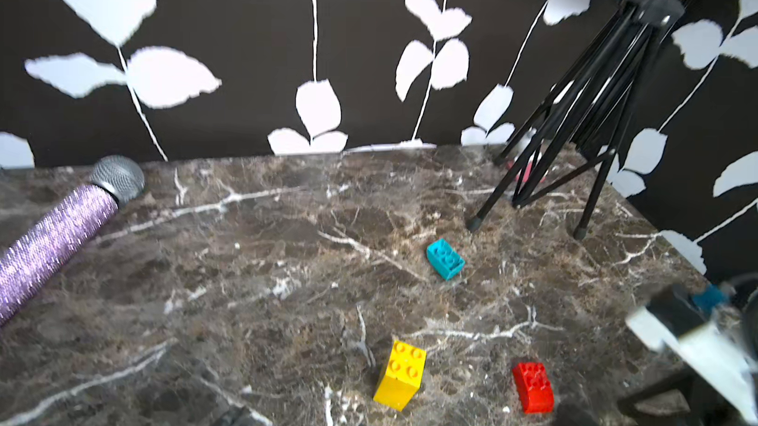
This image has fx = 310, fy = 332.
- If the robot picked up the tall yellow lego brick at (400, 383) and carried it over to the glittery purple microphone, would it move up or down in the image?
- up
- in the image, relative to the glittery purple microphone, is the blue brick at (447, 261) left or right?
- right
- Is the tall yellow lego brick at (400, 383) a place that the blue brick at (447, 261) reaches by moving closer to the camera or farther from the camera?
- closer
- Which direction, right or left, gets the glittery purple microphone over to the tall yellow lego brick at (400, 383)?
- right
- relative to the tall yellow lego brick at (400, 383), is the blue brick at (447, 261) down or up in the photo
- up
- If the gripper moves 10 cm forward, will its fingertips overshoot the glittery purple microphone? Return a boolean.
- false
